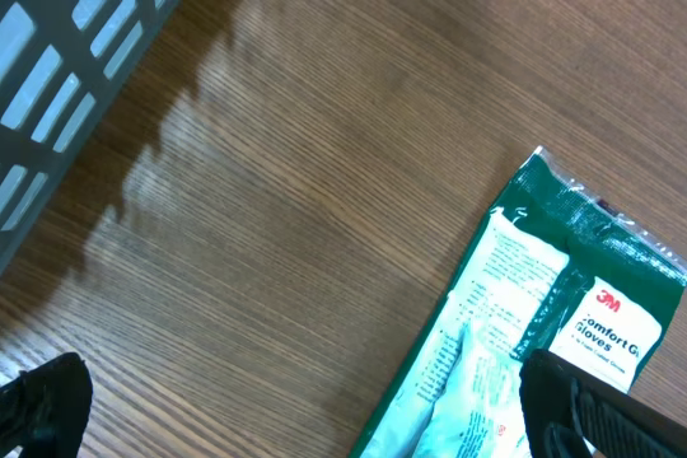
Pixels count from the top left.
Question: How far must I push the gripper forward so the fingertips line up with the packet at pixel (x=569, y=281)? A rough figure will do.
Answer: 13 cm.

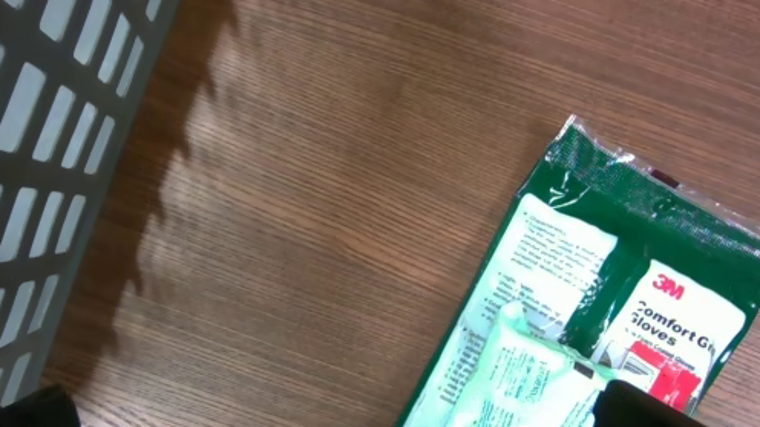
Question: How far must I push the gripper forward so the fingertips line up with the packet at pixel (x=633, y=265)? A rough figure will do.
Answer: 15 cm.

